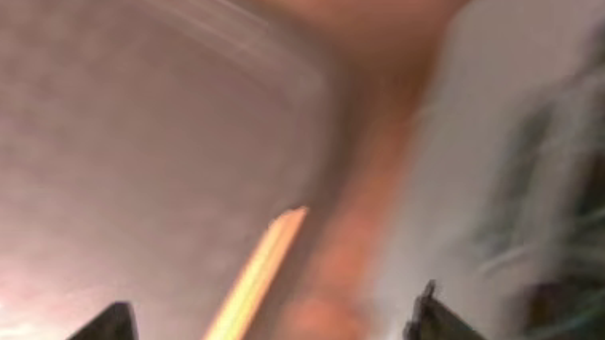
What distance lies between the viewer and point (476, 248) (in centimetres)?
17.6

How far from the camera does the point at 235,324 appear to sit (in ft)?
0.78

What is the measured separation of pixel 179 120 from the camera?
0.767 feet

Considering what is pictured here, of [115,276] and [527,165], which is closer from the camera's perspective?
[527,165]

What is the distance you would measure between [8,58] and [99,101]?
4.5 centimetres

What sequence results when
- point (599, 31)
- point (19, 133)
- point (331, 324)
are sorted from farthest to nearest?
point (331, 324) > point (19, 133) > point (599, 31)

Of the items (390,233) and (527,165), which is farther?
(390,233)

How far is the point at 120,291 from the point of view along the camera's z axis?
0.23m

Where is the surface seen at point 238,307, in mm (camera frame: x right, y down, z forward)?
(-30, 63, 237)

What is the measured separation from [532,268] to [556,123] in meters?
0.04

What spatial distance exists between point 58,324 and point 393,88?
189 millimetres

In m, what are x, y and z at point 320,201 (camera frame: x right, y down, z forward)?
(0.008, 0.015, 0.245)

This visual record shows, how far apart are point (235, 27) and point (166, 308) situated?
13.2 centimetres

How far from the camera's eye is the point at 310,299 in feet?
0.80

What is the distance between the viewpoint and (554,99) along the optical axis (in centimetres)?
16.4

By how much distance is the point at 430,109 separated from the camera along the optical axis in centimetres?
25.0

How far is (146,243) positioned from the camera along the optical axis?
23.0 cm

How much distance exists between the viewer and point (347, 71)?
0.819 ft

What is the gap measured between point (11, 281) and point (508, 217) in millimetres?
202

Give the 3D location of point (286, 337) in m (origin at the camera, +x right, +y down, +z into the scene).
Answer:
(-0.008, 0.078, 0.243)

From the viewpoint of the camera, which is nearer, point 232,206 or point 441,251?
point 441,251

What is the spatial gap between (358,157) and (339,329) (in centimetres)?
8.2

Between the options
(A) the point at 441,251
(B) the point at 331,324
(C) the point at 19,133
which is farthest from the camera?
(B) the point at 331,324
